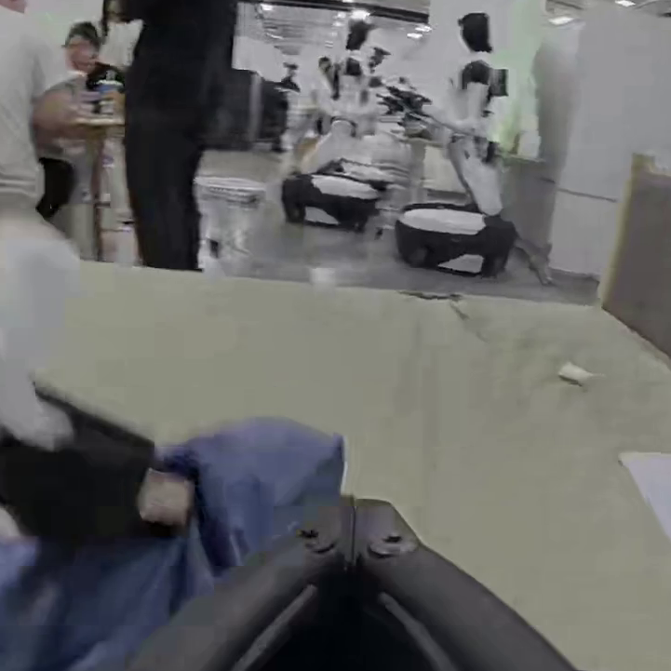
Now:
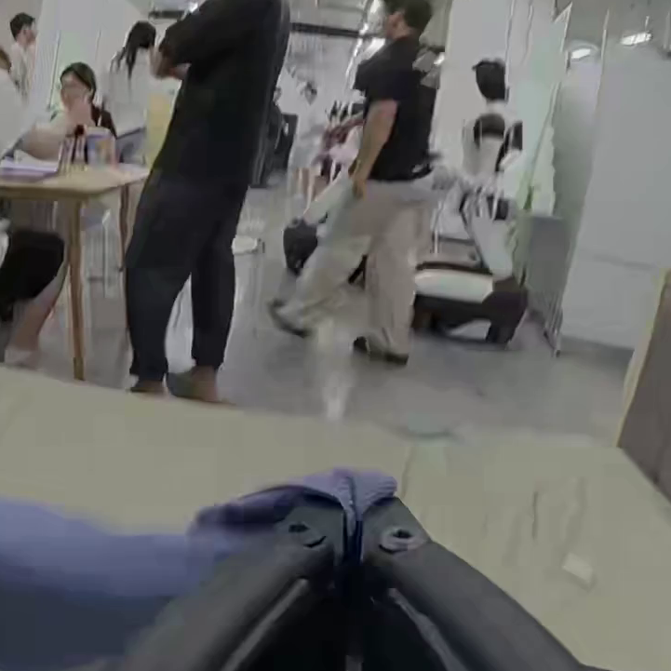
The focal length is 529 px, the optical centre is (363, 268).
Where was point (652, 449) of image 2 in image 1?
[631, 306]
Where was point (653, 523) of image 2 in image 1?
[637, 357]
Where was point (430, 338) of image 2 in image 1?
[426, 270]
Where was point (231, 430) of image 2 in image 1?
[264, 290]
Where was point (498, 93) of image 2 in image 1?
[482, 44]
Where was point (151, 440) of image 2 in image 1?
[195, 296]
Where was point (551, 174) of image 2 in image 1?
[535, 122]
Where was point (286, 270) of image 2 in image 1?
[284, 217]
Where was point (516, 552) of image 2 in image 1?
[519, 365]
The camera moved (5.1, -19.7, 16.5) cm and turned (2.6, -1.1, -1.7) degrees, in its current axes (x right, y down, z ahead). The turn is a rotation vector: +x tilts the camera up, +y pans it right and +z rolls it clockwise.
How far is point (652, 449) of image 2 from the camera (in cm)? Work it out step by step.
In image 1: (631, 306)
Lens distortion: too large to triangulate
Estimated depth ≈ 88.0 cm
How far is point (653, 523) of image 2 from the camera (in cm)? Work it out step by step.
In image 1: (637, 357)
Lens distortion: too large to triangulate
Estimated depth ≈ 73.2 cm
